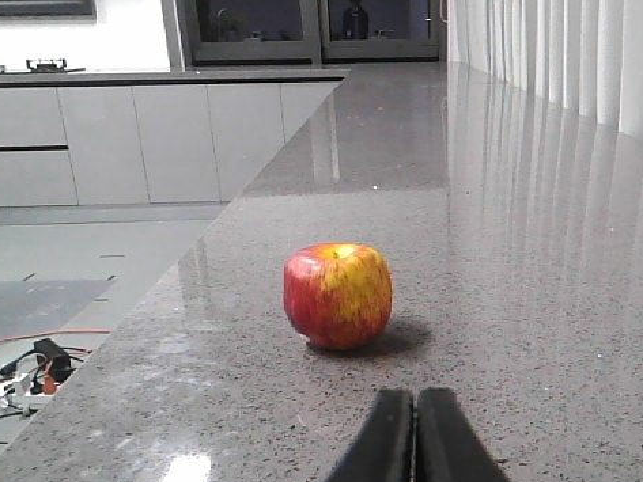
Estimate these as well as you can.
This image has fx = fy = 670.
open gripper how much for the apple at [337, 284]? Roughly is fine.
7 cm
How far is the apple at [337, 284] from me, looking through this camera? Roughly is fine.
42 cm
